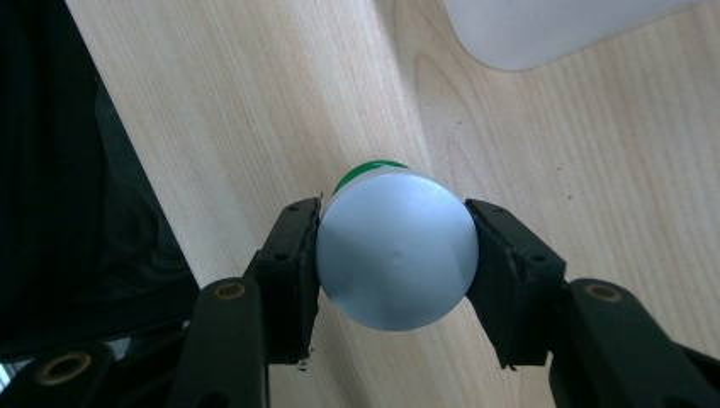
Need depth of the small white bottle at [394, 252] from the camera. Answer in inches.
Approximately 3.3 inches.
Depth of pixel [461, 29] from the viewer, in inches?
Approximately 6.3 inches.
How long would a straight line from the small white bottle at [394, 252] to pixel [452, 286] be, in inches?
Approximately 0.6 inches.
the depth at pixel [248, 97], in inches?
Approximately 6.4 inches.
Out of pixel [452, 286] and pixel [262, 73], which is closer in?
Pixel [452, 286].
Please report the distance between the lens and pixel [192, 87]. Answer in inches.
Approximately 6.4 inches.
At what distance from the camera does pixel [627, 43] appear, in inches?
Approximately 6.3 inches.
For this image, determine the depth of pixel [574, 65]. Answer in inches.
Approximately 6.3 inches.
